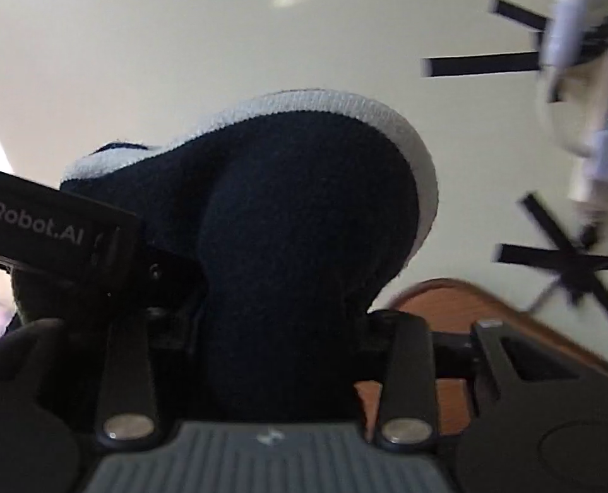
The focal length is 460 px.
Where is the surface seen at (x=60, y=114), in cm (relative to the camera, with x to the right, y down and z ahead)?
(-29.1, -15.2, 49.4)

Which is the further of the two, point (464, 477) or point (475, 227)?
point (475, 227)

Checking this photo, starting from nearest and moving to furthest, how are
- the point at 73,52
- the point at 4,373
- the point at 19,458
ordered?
1. the point at 19,458
2. the point at 4,373
3. the point at 73,52

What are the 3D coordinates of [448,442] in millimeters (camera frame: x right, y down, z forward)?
(20, 28, 60)

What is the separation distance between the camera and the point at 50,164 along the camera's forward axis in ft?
1.655

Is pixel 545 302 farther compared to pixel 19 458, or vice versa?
pixel 545 302

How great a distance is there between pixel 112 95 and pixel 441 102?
35.2cm

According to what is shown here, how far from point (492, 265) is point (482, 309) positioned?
4.3cm

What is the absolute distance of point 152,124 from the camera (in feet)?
1.544

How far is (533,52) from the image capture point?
38.2 cm

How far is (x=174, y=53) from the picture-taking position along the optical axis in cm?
45.5

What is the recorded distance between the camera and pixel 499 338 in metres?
0.086

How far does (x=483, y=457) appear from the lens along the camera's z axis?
5.4 cm

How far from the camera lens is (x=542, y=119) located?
393 mm

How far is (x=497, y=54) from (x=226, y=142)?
369mm

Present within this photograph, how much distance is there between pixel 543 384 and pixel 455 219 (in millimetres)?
375

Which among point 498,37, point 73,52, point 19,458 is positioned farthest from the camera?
point 73,52

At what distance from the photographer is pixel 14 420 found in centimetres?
5.4

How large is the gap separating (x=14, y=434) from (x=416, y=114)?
420mm

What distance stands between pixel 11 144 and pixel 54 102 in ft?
0.302

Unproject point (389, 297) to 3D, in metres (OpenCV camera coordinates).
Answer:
(0.082, 0.049, 0.445)

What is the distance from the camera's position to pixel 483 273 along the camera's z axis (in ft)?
1.397
